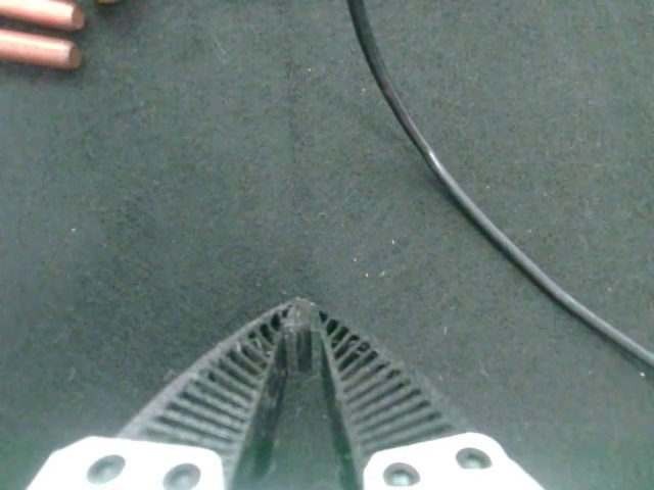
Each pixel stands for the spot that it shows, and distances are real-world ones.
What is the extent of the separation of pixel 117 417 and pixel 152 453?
81mm

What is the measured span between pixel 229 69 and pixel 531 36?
0.334 feet

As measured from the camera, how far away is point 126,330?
148 mm

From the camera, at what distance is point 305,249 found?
14.9cm

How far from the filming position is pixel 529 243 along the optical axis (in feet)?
0.473

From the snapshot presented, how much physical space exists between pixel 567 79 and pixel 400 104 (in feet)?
0.179

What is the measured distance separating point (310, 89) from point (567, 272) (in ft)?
0.329

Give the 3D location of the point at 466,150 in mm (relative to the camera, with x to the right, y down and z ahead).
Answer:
(47, -29, 150)

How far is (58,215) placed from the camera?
0.155 meters

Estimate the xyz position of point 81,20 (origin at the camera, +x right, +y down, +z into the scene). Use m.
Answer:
(-0.083, -0.075, 0.160)

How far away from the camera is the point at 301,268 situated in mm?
148

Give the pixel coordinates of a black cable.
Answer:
(481, 215)

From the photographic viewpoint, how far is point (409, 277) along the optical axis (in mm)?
145

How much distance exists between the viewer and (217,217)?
0.152m

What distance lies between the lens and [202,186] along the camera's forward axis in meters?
0.154
